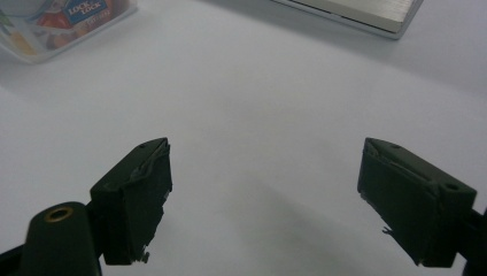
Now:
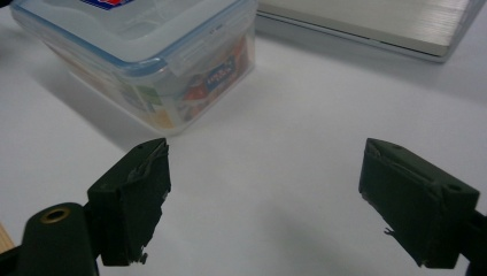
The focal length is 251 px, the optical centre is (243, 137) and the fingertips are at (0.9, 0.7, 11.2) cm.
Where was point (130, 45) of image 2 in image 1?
out of view
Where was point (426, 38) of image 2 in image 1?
[383, 14]
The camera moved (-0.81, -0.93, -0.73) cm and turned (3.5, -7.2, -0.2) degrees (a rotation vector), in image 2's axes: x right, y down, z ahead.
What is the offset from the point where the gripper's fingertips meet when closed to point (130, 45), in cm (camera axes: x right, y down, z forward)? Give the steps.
In image 1: out of view, so can't triangulate
Estimated depth ≈ 14.8 cm
Right of the camera = (x − centre x) × depth ÷ focal length = (130 − 243) × 14.8 ÷ 251 = -6.7 cm
Down from the camera = (y − centre y) × depth ÷ focal length = (45 − 137) × 14.8 ÷ 251 = -5.4 cm
From the fingertips = (right, down, depth) − fingertips = (-6.7, -5.4, 14.8) − (0.9, 0.7, 11.2) = (-7.6, -6.1, 3.6) cm
Is that point where the fingertips would close? no
